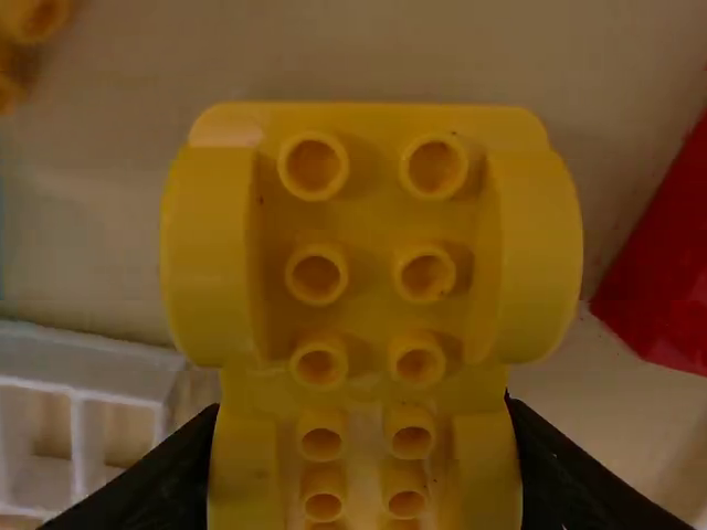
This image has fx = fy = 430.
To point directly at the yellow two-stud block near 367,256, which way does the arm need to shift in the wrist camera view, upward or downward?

Up.

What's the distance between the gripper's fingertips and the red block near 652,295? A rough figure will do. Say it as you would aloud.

Six centimetres.

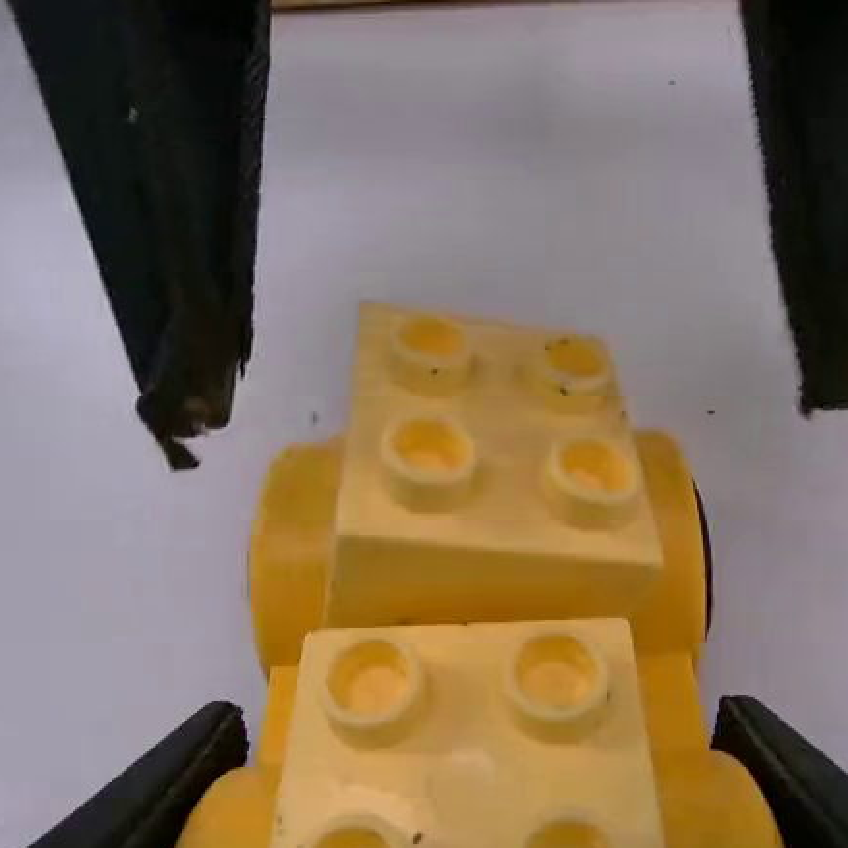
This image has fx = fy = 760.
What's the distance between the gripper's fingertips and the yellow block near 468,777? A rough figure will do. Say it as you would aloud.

Three centimetres.

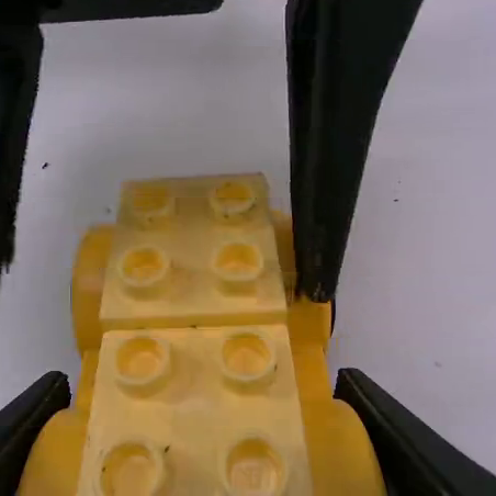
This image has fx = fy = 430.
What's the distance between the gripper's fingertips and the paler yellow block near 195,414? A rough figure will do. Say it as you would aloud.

Three centimetres.

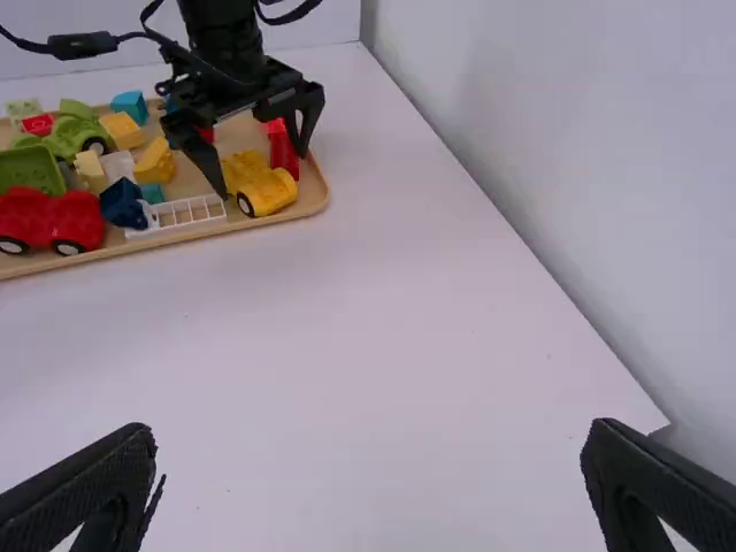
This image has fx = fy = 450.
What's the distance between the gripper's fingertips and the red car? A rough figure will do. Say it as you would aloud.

Forty-four centimetres.

